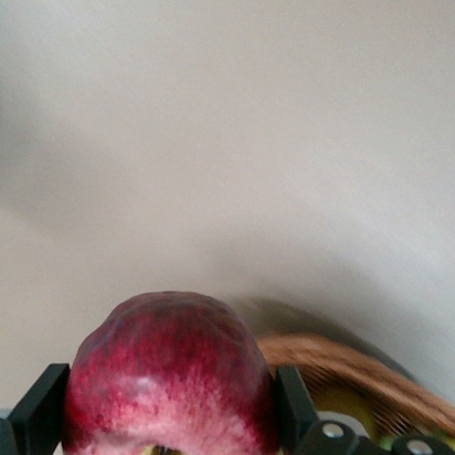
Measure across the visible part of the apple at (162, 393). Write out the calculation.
Physical span: about 6.3 cm
Opposite edges: (66, 393), (272, 393)
Apparent span = 272 - 66 = 206 px
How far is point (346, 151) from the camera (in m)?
0.36
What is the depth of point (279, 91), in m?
0.35
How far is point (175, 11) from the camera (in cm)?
33.1
